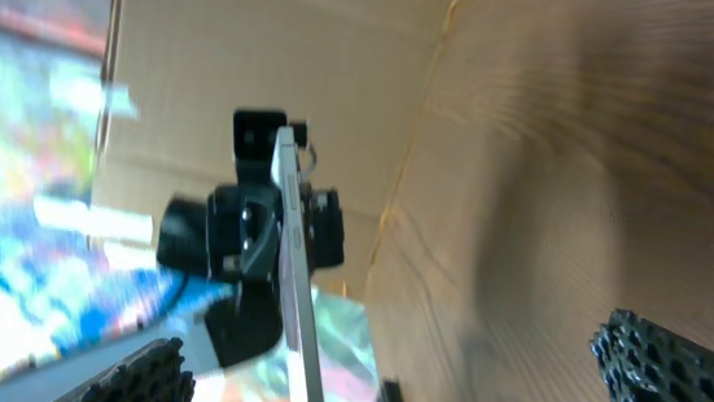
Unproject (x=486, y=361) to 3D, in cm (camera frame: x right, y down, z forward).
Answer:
(12.4, 15.3, 39.3)

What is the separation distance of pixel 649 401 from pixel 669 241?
0.195m

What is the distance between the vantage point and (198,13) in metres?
0.774

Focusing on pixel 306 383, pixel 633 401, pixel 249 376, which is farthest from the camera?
pixel 249 376

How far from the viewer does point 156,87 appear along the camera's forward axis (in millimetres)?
811

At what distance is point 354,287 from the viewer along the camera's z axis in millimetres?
978

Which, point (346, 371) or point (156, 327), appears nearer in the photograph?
point (156, 327)

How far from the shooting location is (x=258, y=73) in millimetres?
810

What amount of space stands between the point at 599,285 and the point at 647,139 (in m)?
0.101

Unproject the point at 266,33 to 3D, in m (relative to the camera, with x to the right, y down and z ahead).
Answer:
(-0.167, -0.311, 0.788)

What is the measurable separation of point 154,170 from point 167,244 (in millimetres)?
558

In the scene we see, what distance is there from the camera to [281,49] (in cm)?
79.9

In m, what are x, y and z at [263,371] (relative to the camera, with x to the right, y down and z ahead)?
(-0.231, 0.424, 1.047)

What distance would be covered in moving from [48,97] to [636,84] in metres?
0.943

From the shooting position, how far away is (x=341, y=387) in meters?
1.062

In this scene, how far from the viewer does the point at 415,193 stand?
750 millimetres

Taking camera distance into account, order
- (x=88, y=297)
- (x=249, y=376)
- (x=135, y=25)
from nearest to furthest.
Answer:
1. (x=135, y=25)
2. (x=88, y=297)
3. (x=249, y=376)

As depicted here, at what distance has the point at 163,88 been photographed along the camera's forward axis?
811 mm

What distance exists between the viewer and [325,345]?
102.8cm

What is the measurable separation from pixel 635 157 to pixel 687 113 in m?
0.041

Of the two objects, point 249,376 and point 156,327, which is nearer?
point 156,327

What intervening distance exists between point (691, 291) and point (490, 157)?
29.4cm

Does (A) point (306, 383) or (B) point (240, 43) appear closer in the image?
(A) point (306, 383)
